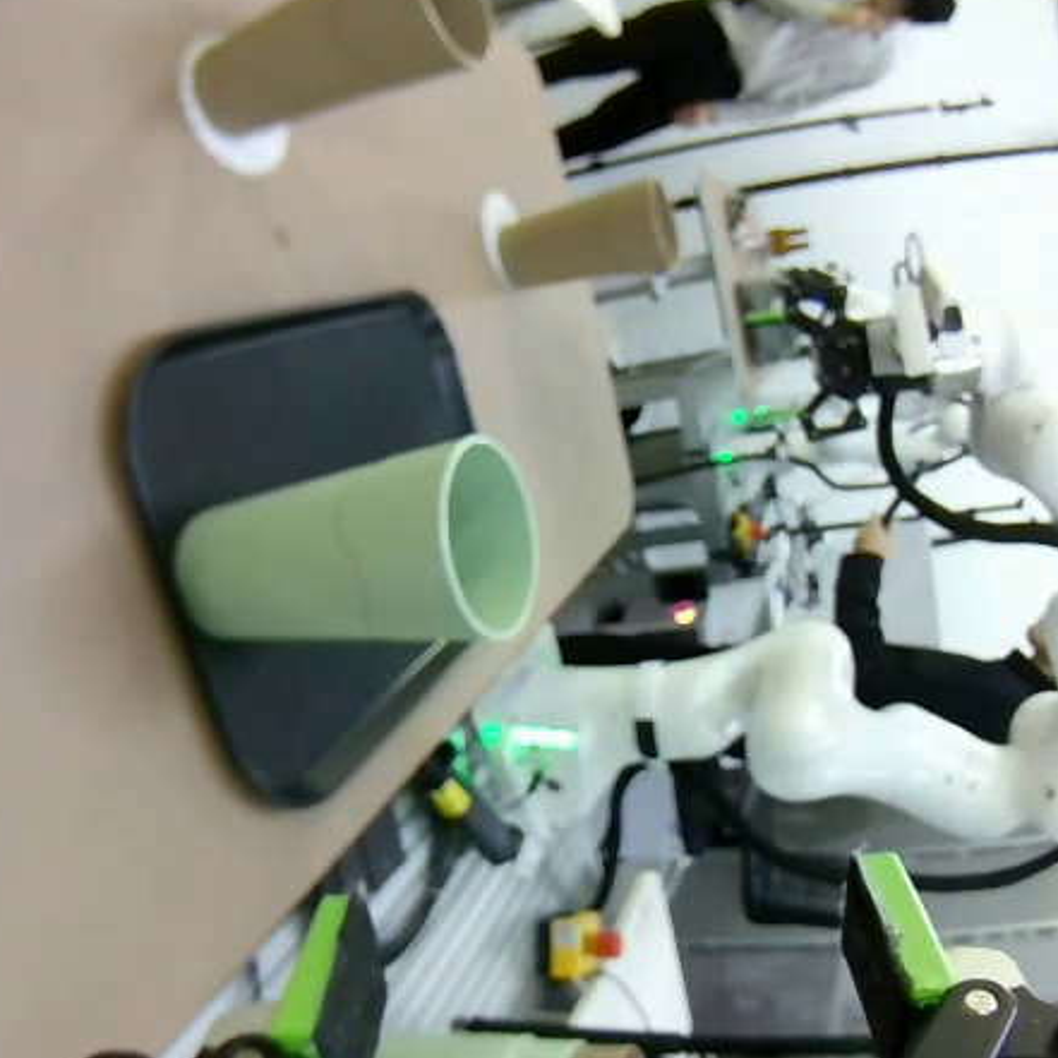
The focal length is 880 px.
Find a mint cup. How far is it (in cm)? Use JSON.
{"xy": [409, 545], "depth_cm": 33.0}
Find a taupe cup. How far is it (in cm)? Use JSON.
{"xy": [617, 233], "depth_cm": 71.1}
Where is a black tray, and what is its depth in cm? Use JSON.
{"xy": [243, 409], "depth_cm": 45.3}
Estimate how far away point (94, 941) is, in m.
0.329
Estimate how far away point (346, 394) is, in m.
0.544
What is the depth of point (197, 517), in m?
0.417
